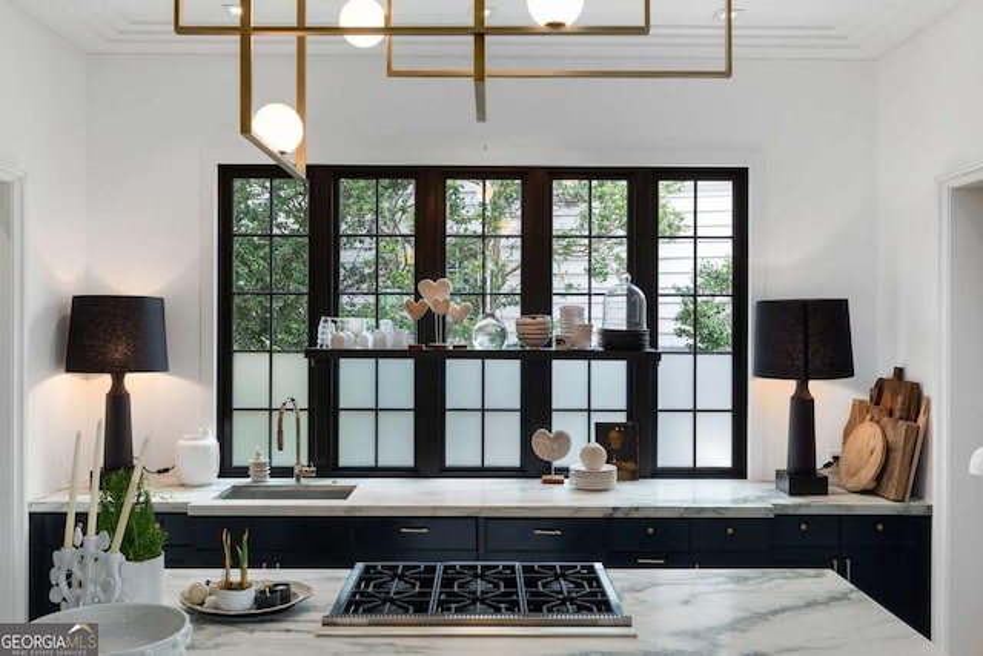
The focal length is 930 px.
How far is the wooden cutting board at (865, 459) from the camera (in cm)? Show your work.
Edges: (875, 421), (849, 491)
Real size ≈ 32.1 cm
Size in the image = sqrt((875 - 849)^2 + (491 - 421)^2) = 75 px
Depth = focal length * real size / size in the image = 930 * 32.1 / 75 = 398.0 cm
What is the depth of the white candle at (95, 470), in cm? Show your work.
Edges: (101, 418), (90, 536)
Real size ≈ 23.6 cm
Size in the image = sqrt((101 - 90)^2 + (536 - 418)^2) = 119 px
Depth = focal length * real size / size in the image = 930 * 23.6 / 119 = 184.4 cm
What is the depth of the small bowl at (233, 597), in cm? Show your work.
Edges: (215, 601), (255, 597)
Real size ≈ 9.5 cm
Size in the image = sqrt((255 - 215)^2 + (601 - 597)^2) = 40 px
Depth = focal length * real size / size in the image = 930 * 9.5 / 40 = 220.9 cm
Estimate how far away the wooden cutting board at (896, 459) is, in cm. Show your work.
Edges: (899, 419), (889, 500)
Real size ≈ 33.1 cm
Size in the image = sqrt((899 - 889)^2 + (500 - 419)^2) = 82 px
Depth = focal length * real size / size in the image = 930 * 33.1 / 82 = 375.4 cm
